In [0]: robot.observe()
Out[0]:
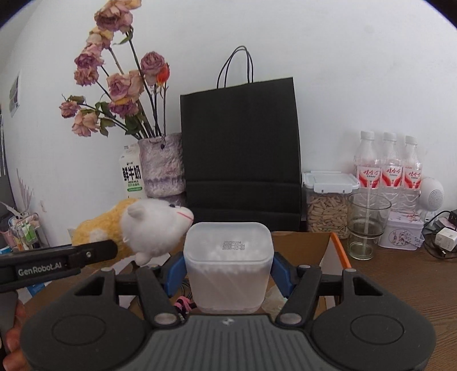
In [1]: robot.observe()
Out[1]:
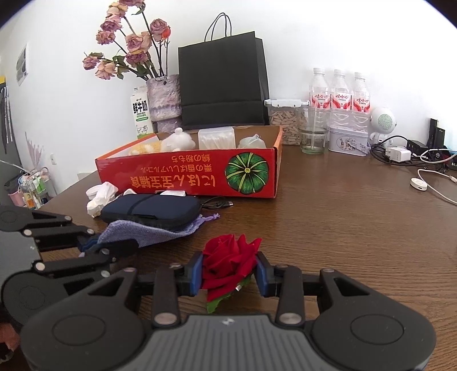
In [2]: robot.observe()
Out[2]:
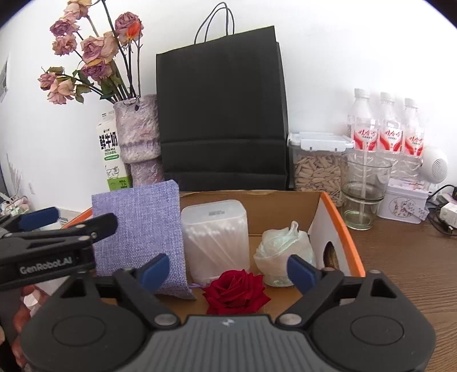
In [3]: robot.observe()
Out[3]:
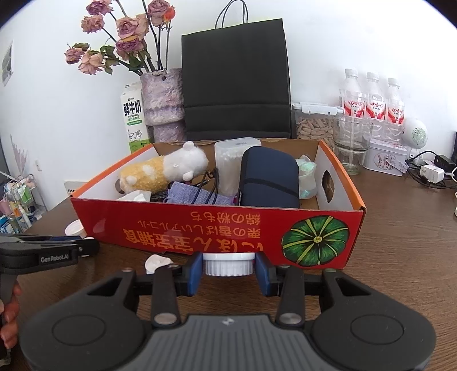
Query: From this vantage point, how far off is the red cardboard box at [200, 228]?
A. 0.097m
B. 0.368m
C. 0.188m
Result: C
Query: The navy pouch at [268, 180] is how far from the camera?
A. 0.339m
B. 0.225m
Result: B
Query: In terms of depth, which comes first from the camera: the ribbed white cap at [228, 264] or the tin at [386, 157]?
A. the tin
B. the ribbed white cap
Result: B
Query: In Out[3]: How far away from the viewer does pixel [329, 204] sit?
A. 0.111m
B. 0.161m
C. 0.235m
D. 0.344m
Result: C
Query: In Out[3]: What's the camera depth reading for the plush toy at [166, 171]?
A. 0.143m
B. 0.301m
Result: B
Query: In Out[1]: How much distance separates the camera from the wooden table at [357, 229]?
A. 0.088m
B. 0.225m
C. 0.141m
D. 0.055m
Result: B
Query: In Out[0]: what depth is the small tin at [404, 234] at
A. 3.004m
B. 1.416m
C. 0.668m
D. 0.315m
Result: D
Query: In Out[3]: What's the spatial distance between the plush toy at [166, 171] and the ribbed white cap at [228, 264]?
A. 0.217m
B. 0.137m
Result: A
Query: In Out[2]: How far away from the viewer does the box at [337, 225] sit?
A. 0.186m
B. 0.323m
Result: A
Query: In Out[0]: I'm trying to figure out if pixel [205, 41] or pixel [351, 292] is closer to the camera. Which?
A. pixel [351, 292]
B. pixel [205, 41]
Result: A
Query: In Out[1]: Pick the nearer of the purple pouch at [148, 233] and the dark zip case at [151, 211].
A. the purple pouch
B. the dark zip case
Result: A
